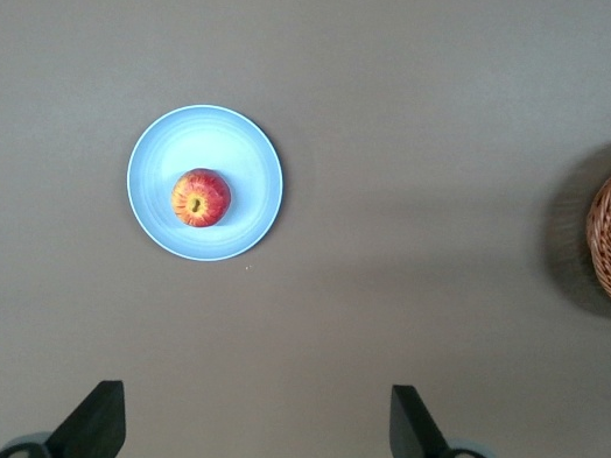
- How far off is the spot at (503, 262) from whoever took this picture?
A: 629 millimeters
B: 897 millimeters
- A: 629 millimeters
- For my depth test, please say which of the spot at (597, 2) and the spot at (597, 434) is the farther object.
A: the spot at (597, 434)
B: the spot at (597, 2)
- A: the spot at (597, 434)
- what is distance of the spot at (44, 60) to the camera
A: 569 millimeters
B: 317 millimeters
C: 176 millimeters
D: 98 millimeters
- A: 569 millimeters
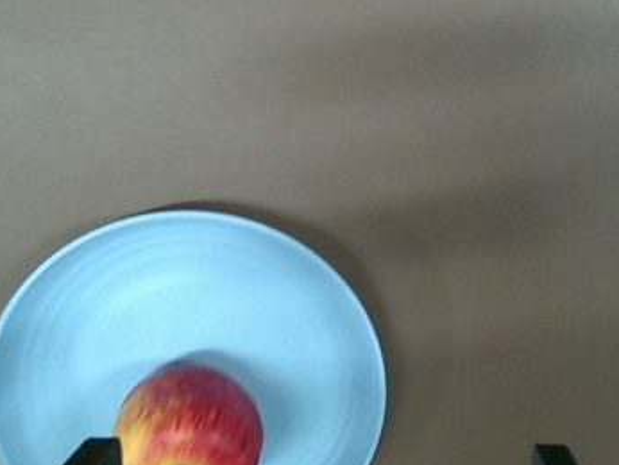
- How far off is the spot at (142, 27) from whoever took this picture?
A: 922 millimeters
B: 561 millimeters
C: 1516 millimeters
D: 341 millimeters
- D: 341 millimeters
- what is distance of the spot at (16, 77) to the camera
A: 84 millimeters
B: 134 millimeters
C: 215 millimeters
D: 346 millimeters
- D: 346 millimeters
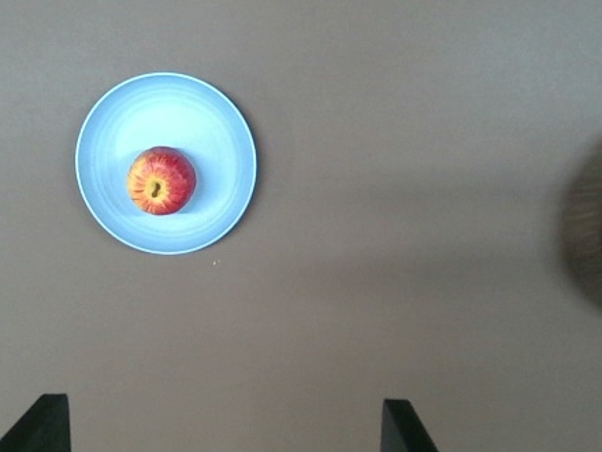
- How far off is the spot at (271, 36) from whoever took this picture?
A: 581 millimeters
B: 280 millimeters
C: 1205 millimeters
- A: 581 millimeters
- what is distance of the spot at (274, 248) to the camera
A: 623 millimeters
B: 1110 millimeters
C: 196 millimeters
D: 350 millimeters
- A: 623 millimeters
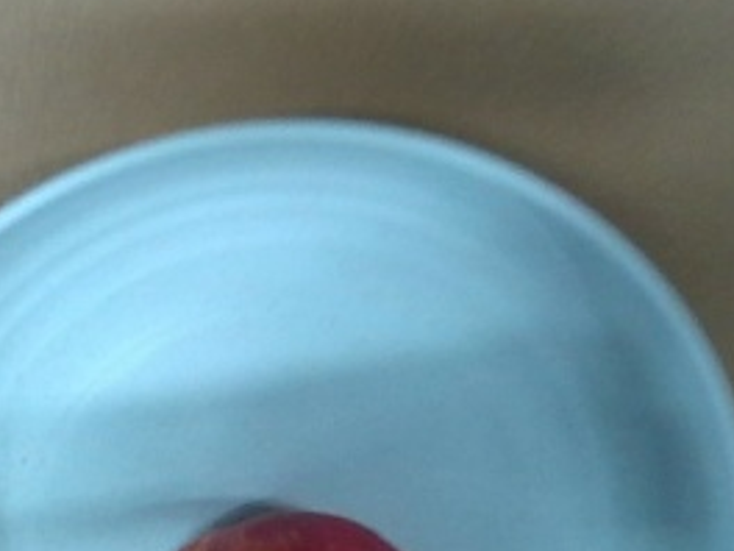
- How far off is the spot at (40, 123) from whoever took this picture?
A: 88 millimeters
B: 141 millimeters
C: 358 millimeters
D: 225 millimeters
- D: 225 millimeters
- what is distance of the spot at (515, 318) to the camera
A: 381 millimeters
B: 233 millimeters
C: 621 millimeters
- B: 233 millimeters
